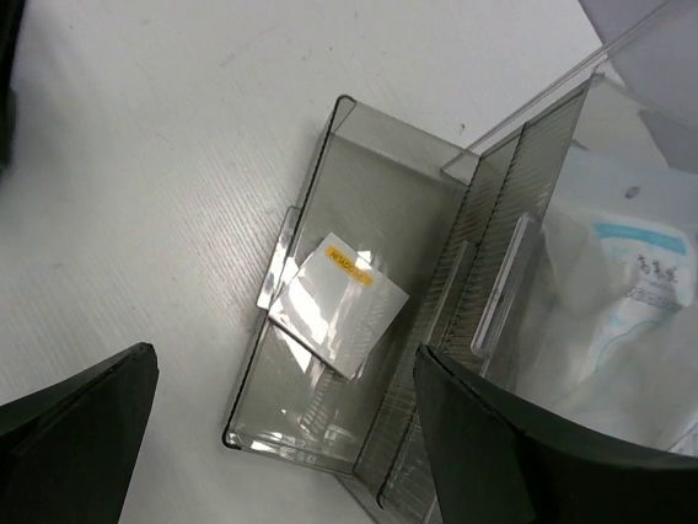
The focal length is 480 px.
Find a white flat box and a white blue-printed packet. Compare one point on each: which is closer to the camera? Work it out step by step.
White flat box: pixel (336, 301), depth ≈ 34.6 cm
White blue-printed packet: pixel (637, 272), depth ≈ 23.0 cm
Comparison: 23.0 < 34.6
Answer: white blue-printed packet
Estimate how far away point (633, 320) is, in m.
0.228
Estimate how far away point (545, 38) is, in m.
0.416
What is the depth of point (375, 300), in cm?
35.1
